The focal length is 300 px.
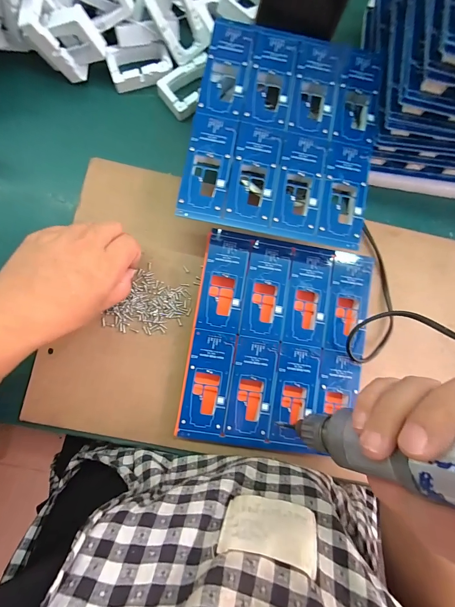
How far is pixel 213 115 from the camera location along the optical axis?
10.23 inches

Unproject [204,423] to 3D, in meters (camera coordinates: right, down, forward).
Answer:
(-0.020, 0.107, 0.264)

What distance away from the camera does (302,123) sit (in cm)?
26.6

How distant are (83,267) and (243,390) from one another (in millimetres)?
170

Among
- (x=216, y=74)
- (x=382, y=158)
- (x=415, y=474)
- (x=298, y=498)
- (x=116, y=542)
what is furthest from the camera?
(x=382, y=158)

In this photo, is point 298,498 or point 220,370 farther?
point 220,370

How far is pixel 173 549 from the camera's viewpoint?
0.169 m

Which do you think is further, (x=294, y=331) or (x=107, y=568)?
(x=294, y=331)

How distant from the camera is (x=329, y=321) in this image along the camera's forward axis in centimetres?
28.5

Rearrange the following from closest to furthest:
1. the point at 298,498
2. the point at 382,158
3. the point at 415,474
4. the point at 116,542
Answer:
the point at 415,474 → the point at 116,542 → the point at 298,498 → the point at 382,158

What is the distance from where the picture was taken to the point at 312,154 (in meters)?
0.263

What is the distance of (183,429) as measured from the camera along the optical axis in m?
0.261

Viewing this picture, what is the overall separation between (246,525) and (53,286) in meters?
0.206

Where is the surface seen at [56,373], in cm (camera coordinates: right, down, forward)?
(-16.2, 6.6, 28.1)

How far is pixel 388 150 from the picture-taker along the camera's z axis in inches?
11.44

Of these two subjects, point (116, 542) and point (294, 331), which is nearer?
point (116, 542)

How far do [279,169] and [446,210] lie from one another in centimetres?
20.7

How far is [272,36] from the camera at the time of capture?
10.74 inches

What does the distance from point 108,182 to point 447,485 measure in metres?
0.346

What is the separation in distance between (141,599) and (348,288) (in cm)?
26.9

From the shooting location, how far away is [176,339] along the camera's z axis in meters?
0.289

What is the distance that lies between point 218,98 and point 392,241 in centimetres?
22.5

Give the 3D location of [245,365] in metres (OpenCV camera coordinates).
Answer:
(0.017, 0.057, 0.272)
